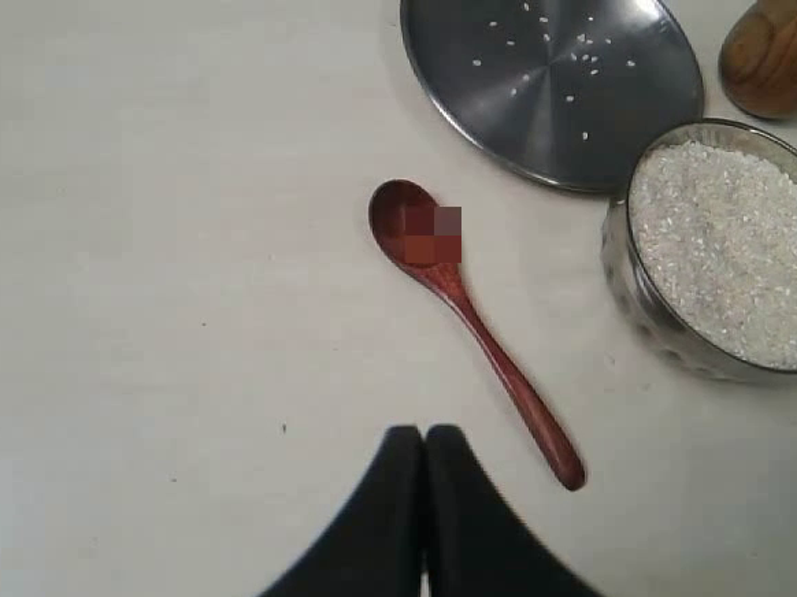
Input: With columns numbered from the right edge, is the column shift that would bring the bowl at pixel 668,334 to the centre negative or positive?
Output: positive
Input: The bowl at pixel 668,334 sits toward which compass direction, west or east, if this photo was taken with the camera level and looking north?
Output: east
